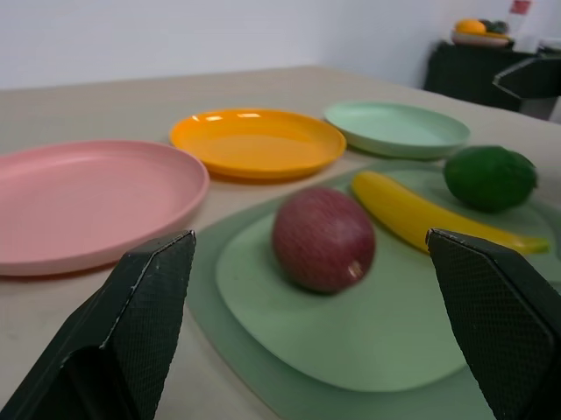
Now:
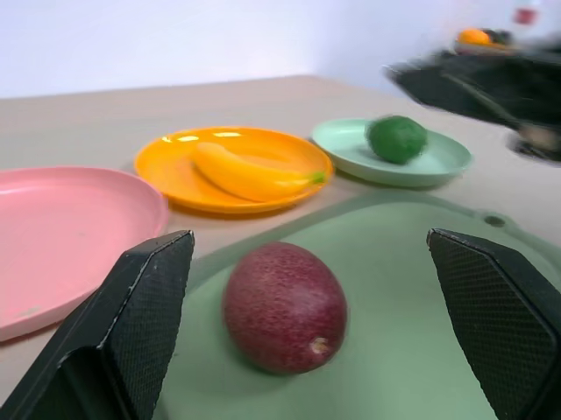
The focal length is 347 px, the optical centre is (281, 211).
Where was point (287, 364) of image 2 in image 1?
[331, 281]
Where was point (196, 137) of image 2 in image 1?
[221, 117]
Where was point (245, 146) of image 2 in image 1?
[264, 125]
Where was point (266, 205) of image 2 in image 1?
[292, 172]
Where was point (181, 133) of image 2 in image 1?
[207, 113]
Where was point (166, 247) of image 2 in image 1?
on the gripper
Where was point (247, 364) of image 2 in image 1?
[293, 289]
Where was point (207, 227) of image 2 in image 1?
[241, 192]
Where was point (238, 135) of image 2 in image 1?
[259, 116]
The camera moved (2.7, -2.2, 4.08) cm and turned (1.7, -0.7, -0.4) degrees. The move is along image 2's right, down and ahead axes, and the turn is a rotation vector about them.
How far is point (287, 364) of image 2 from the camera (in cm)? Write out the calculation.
Match in image 1: (331, 281)
Lens distortion: small
With the camera's turn undone = (331, 281) rotated by (-1.7, 0.7, 0.4) degrees = (335, 292)
Shift in y = 292 − 364 = -72 px
Pixels from centre = 292 − 211 = 81 px
Depth = (focal length × move down − pixels from centre × move ahead) ÷ shift = (347 × (-2.2) − 81 × 4.08) ÷ (-72) = (-763.4 − 330.48) ÷ (-72) = -1093.88 ÷ (-72) = 15.2 cm
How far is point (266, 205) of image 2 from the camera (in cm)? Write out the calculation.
Match in image 1: (292, 172)
Lens distortion: small
With the camera's turn undone = (292, 172) rotated by (-1.7, 0.7, 0.4) degrees = (296, 182)
Shift in x = 296 − 266 = 30 px
Pixels from centre = 296 − 281 = 15 px
Depth = (focal length × move right − pixels from centre × move ahead) ÷ shift = (347 × 2.7 − 15 × 4.08) ÷ 30 = (936.9 − 61.2) ÷ 30 = 875.7 ÷ 30 = 29.2 cm
